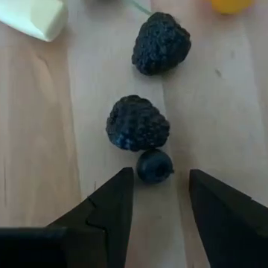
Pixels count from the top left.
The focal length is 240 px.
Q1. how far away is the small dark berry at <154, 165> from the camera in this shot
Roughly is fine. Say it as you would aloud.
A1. Ten centimetres

